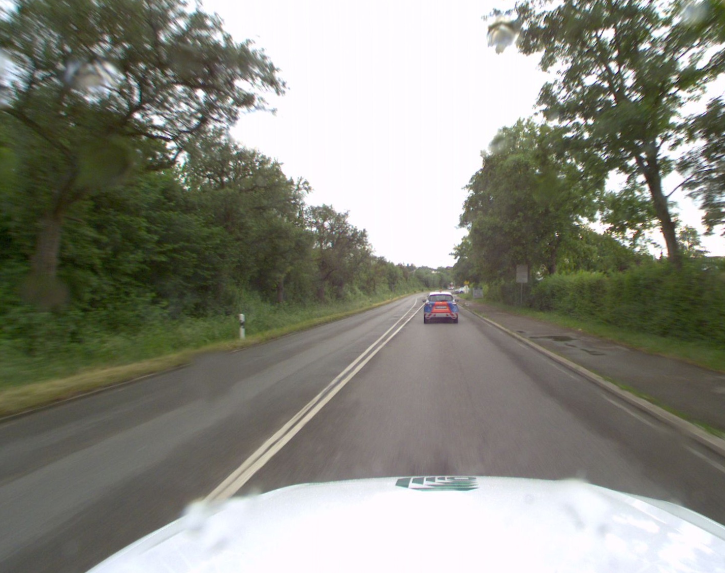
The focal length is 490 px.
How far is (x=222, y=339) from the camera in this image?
17609 millimetres

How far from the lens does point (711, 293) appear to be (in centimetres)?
1045

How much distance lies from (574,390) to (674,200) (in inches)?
455

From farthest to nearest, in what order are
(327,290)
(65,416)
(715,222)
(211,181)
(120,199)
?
(327,290) > (211,181) > (120,199) > (715,222) > (65,416)

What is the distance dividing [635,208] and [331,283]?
4205 centimetres

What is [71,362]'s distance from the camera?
11.9 metres

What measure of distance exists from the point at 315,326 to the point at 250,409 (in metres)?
17.6

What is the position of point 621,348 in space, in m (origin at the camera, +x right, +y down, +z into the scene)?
(6.12, 1.45, 10.85)

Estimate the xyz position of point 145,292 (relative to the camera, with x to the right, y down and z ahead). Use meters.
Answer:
(-7.63, 0.21, 19.00)

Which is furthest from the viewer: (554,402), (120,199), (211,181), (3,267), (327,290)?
(327,290)

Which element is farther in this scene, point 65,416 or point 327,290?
point 327,290

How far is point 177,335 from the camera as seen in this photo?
16.7 metres

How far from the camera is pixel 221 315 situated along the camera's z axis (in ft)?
72.3

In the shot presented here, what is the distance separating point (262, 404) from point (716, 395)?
5974 mm

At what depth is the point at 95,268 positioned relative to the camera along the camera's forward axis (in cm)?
1696

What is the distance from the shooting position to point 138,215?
20869 mm

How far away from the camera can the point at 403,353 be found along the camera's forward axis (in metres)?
11.9

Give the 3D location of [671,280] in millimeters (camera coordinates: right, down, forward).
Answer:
(8418, -158, 12345)

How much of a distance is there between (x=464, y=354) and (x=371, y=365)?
8.61 feet

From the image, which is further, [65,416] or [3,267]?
[3,267]

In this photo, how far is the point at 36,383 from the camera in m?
9.78

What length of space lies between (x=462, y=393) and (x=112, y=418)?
457cm

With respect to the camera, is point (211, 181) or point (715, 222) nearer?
point (715, 222)
